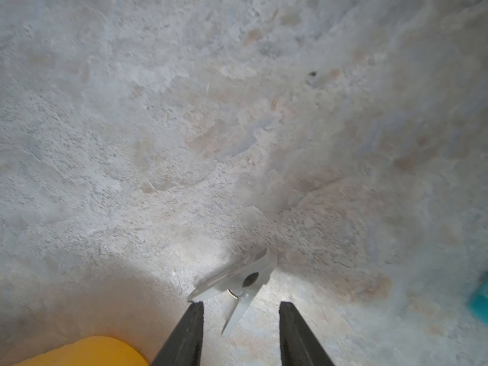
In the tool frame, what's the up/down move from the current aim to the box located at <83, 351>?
55 mm down relative to the gripper axis.
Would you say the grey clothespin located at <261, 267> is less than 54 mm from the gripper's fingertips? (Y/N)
Y
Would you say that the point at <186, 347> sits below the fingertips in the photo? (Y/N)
Y.
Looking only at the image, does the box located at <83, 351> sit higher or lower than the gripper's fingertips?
The box located at <83, 351> is lower in the image.
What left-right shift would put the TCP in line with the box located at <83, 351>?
102 mm to the left to line up with the box located at <83, 351>.
